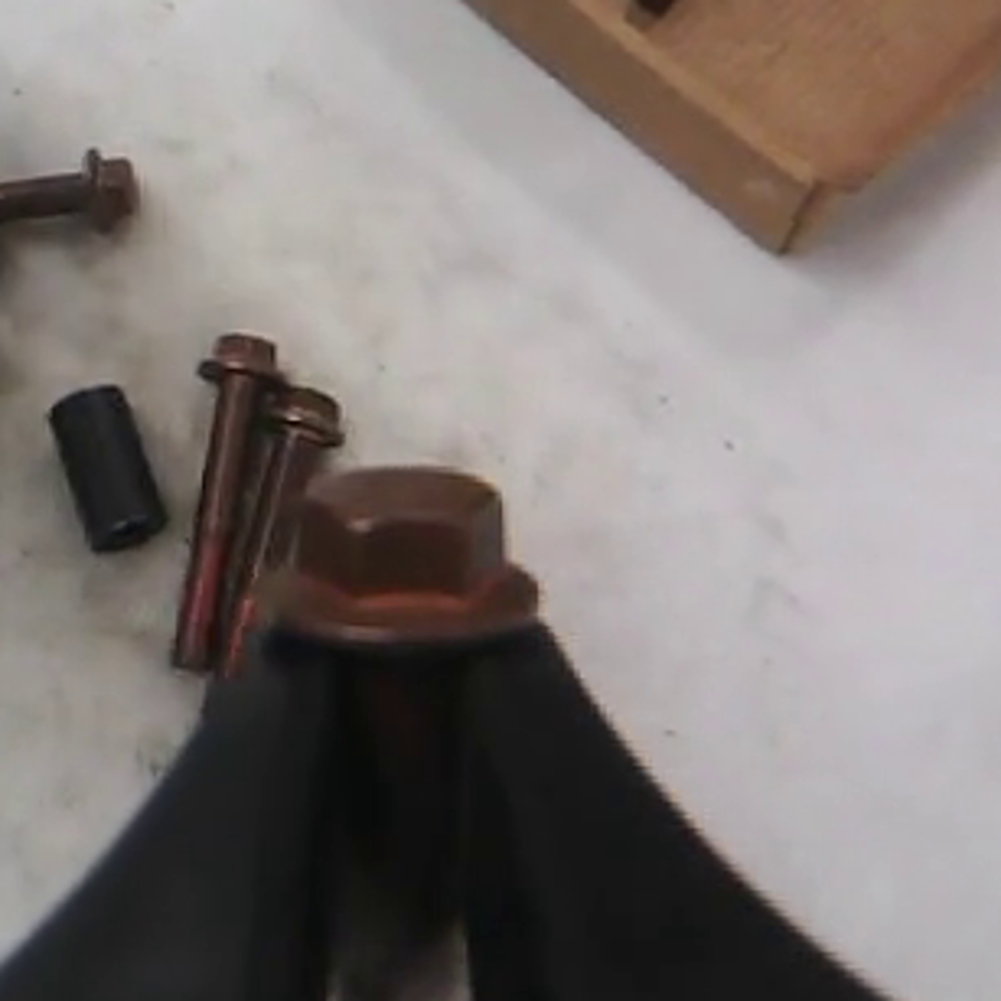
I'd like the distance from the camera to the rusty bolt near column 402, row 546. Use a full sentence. The distance between the lens and the rusty bolt near column 402, row 546 is 11.0 cm.
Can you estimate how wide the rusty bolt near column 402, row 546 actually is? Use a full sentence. In reality, the rusty bolt near column 402, row 546 is 1.5 cm wide.
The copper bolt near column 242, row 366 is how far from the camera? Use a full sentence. The depth of the copper bolt near column 242, row 366 is 36.1 cm.
